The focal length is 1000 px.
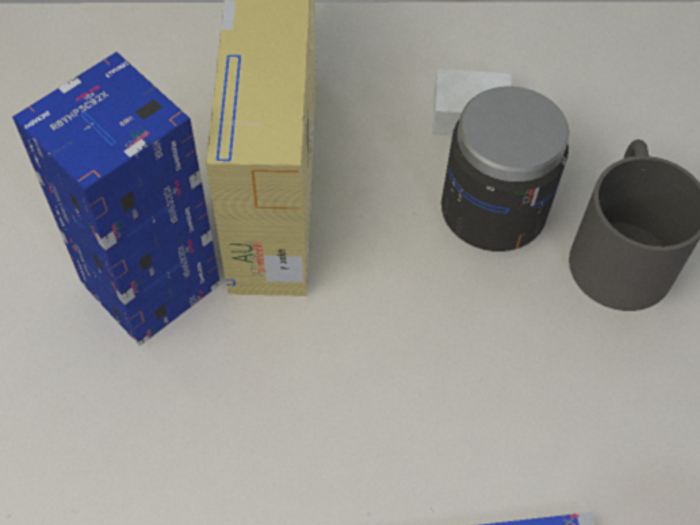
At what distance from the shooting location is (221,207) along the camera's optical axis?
0.651 metres

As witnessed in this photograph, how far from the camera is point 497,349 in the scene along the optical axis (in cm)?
73.0

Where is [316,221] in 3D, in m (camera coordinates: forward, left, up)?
(0.786, 0.027, 0.032)

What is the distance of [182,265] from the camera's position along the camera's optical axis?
0.693 m

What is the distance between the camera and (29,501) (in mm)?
664

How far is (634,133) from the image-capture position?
83.7 centimetres

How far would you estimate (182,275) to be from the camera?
0.701 metres

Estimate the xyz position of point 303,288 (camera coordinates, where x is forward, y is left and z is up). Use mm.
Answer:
(740, 34, -19)

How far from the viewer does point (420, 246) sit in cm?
77.5

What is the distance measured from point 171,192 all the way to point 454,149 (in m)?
0.211

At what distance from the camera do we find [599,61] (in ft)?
2.881
